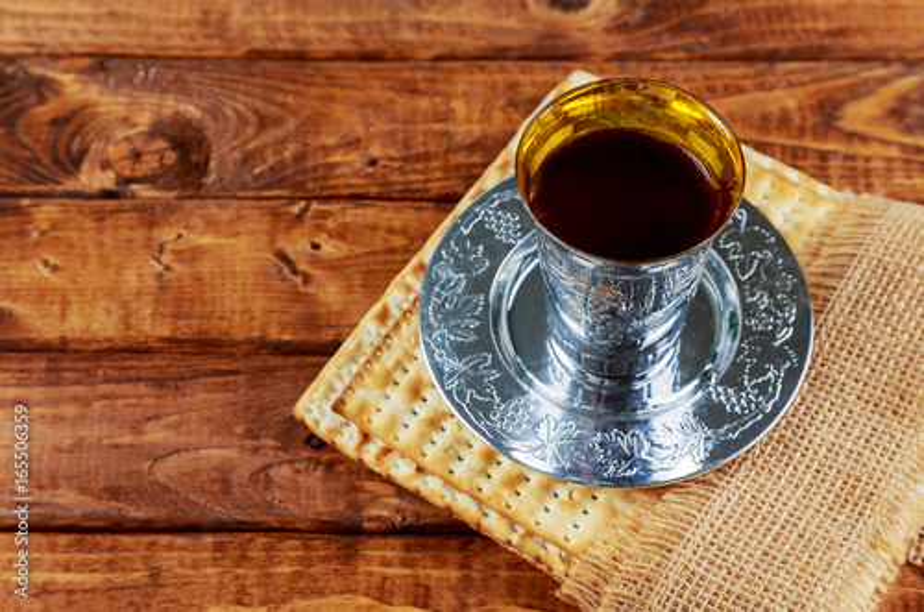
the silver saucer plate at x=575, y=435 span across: 0.131 m
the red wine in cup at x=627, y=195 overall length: 0.063 m
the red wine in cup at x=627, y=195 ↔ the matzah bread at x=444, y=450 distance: 0.105 m
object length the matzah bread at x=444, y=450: 0.181 m
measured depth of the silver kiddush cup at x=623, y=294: 0.427 m
